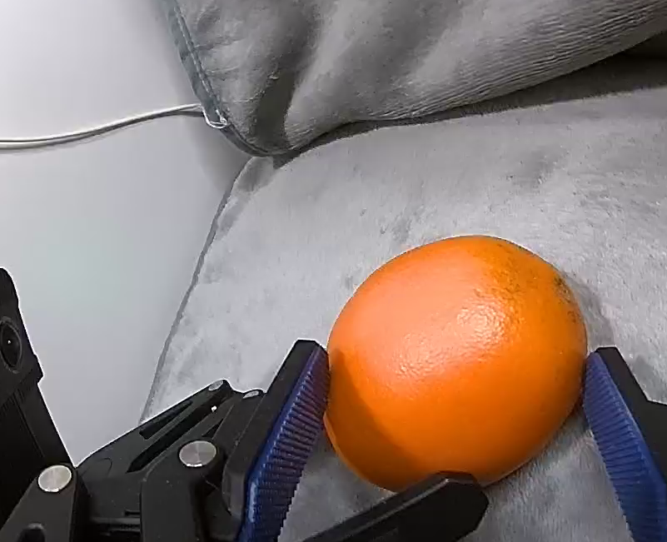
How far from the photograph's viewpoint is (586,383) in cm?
11.0

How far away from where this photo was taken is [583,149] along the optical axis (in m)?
0.151

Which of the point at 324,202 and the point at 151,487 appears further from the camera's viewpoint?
the point at 324,202

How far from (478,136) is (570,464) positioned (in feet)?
0.423

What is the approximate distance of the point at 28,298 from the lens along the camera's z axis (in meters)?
0.295

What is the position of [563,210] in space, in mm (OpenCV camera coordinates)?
(73, -19, 150)

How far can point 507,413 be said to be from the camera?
10.4cm

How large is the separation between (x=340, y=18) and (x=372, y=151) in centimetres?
6.6

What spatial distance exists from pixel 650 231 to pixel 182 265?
0.300 m

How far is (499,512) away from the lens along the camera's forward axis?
13.3 cm

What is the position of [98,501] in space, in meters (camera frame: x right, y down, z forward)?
(-0.044, 0.041, 0.078)

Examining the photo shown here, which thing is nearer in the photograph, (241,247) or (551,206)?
(551,206)

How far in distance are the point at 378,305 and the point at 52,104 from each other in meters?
0.273

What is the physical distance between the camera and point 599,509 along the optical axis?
110mm

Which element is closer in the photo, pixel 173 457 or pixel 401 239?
pixel 173 457

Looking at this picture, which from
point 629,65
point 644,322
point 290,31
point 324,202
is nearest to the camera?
point 644,322

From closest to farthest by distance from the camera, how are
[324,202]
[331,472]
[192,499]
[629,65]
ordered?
[192,499]
[629,65]
[331,472]
[324,202]

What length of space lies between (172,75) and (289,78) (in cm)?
11.5

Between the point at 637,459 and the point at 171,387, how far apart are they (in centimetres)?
29.4

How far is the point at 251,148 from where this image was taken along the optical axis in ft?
0.964

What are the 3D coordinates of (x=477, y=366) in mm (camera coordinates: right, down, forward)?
(30, 20, 104)

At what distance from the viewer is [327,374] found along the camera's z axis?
0.126m

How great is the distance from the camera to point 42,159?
0.936 ft
